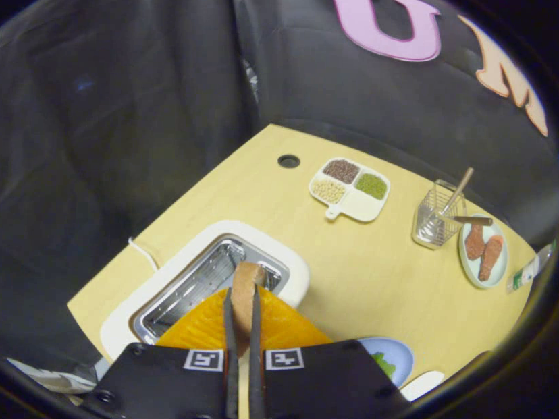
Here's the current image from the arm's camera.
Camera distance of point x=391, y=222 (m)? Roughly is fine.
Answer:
0.41 m
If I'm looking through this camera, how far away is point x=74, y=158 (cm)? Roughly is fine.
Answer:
33 cm
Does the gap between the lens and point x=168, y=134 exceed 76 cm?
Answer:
No
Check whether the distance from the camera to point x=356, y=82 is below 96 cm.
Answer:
Yes
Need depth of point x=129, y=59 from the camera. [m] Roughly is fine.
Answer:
0.31 m
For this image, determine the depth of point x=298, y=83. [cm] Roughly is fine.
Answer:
58 cm
